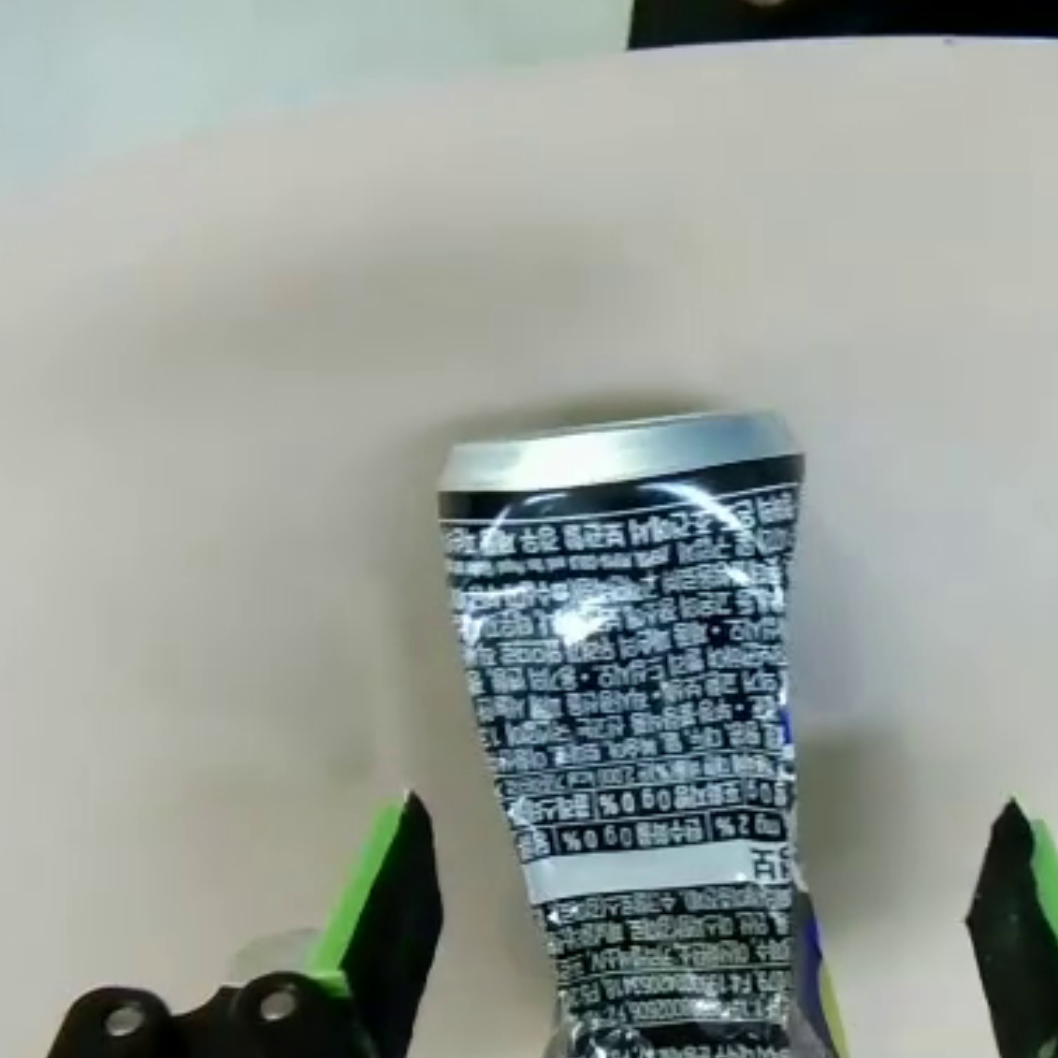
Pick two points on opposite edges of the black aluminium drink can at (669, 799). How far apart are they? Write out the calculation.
Actual size ≈ 3.7 cm
Edges: (502, 812), (796, 790)
Apparent size = √((796 − 502)² + (812 − 790)²) = 295 px
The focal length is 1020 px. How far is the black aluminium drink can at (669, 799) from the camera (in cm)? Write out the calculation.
Distance = focal length × actual size ÷ apparent size = 1020 × 3.7 ÷ 295 = 12.8 cm
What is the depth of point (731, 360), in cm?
16.2
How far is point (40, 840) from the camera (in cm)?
16.2
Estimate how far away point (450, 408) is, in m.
0.159
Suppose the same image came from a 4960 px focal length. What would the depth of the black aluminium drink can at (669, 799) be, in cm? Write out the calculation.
Distance = focal length × actual size ÷ apparent size = 4960 × 3.7 ÷ 295 = 62.2 cm
